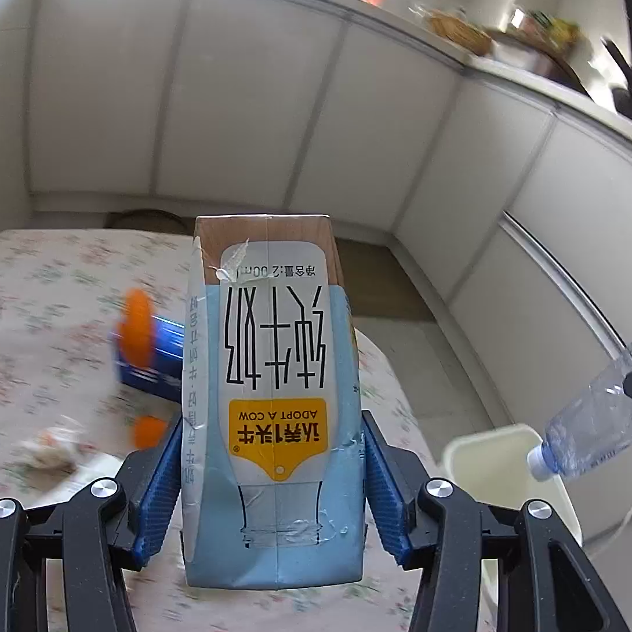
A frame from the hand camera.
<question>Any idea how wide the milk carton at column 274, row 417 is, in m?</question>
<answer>0.051 m</answer>
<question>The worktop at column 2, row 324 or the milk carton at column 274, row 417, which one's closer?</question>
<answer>the milk carton</answer>
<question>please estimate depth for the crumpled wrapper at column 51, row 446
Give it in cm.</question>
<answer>23.2 cm</answer>
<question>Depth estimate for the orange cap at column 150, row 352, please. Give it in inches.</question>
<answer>10.7 in</answer>
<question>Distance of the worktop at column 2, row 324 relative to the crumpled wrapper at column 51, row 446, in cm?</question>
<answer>17.6 cm</answer>
